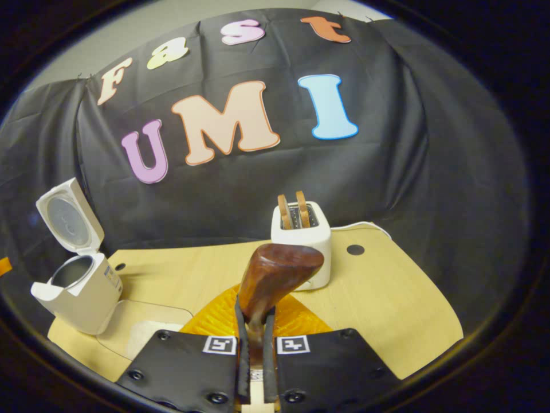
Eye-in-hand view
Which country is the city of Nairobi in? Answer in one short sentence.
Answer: Nairobi is in Kenya.
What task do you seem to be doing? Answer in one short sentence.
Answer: I seem to be handling a glossy brown object at a table set up with kitchen appliances.
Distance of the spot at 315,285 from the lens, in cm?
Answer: 38
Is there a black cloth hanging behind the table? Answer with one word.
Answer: Yes
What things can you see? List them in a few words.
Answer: Toaster with bread, open rice cooker, table, brown object, colourful letters, black cloth
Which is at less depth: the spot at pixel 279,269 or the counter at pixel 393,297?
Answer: spot at pixel 279,269
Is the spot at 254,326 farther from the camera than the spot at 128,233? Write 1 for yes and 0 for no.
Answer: 0
